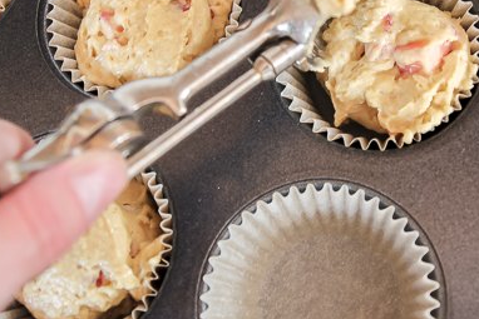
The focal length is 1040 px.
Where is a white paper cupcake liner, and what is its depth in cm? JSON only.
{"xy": [380, 141], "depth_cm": 35.2}
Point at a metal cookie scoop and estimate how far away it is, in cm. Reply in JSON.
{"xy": [203, 71], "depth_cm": 28.0}
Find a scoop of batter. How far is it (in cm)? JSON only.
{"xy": [395, 63], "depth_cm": 34.7}
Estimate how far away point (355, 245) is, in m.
0.353
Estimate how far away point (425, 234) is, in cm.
33.2
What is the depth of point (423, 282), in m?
0.329
